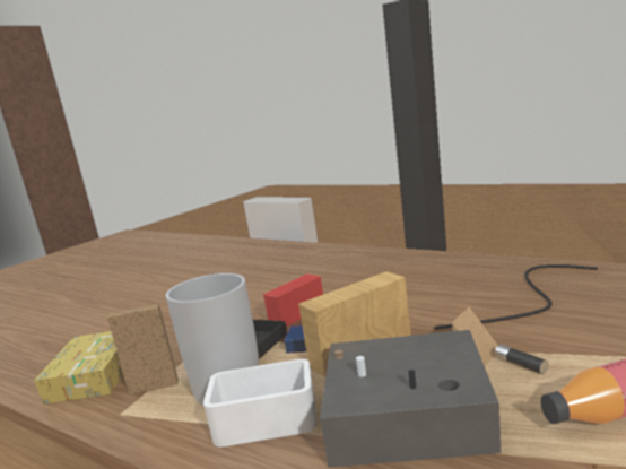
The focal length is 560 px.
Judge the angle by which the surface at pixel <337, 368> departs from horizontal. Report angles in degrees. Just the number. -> 0
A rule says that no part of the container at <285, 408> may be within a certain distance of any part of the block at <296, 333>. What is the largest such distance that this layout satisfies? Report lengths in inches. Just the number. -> 4.6
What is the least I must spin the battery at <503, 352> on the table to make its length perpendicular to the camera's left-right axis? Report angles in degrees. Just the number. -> 32
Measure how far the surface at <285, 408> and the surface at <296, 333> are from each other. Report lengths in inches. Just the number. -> 8.5
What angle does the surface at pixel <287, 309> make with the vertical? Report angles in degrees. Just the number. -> 0
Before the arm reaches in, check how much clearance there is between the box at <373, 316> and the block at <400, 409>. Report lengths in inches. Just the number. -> 0.9
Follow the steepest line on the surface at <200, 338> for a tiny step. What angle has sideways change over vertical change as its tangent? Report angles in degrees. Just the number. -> 1
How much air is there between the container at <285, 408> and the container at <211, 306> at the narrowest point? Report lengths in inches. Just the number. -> 0.2
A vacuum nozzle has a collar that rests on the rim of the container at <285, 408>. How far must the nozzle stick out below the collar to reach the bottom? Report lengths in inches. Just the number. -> 1.7
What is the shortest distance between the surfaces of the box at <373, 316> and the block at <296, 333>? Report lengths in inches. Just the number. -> 1.6
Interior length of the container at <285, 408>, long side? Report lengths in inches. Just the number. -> 4.1
